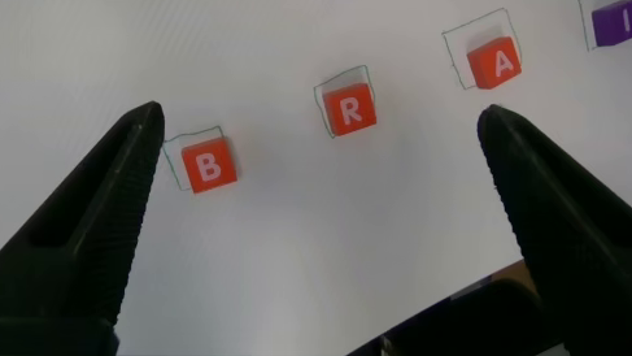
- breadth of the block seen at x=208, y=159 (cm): 2.9
